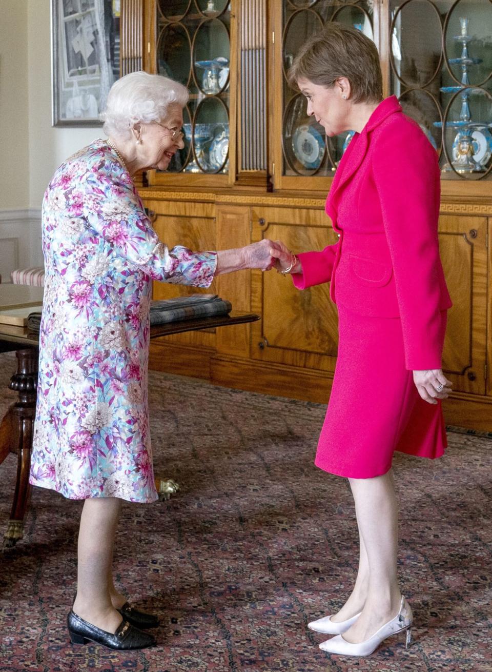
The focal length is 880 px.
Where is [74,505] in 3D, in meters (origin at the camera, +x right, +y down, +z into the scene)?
(-0.64, 0.63, 3.30)

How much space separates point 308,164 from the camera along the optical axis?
4758 mm

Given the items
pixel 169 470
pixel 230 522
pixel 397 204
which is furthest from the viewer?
pixel 169 470

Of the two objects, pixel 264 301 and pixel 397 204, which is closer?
pixel 397 204

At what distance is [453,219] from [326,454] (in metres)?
2.32

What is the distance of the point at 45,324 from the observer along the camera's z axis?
7.08 ft

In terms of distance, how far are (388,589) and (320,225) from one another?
274cm

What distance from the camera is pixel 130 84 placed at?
6.94 feet

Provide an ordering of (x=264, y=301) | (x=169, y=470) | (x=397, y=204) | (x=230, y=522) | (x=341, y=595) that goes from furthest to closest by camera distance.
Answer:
(x=264, y=301) → (x=169, y=470) → (x=230, y=522) → (x=341, y=595) → (x=397, y=204)

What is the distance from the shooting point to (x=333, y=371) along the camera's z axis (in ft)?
15.5

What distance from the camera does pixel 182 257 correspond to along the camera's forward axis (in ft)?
6.86

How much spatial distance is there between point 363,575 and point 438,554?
659 millimetres

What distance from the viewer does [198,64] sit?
525 centimetres

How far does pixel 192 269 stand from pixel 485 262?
2.32 m

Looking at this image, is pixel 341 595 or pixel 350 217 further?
pixel 341 595

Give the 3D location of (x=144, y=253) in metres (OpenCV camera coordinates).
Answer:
(-0.23, -0.19, 2.02)

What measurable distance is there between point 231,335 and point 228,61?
159 cm

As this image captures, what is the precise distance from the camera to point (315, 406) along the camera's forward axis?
470 cm

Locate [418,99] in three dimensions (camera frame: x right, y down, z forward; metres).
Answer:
(0.85, -1.16, 4.30)

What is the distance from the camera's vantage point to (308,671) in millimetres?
2129

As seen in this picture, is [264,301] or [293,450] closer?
[293,450]

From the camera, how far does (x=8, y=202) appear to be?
680cm

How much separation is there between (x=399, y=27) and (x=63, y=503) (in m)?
2.77
